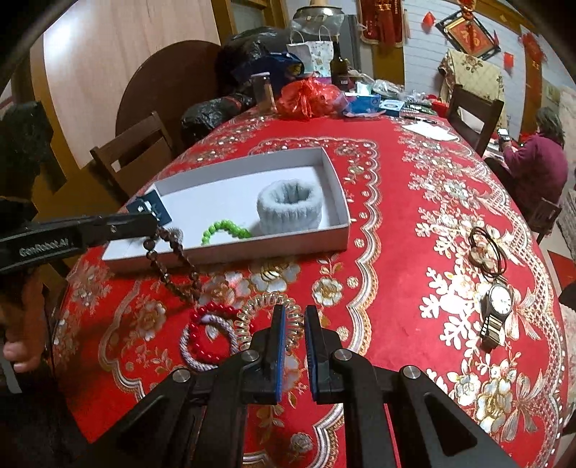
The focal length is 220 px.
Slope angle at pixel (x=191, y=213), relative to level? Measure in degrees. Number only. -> 1
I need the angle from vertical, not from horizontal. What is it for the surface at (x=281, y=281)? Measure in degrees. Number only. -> 90
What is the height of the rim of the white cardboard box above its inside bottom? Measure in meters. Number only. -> 0.031
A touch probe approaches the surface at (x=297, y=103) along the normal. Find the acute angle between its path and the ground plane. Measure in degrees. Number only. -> 42
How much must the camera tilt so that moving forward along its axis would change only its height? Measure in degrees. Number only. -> 48
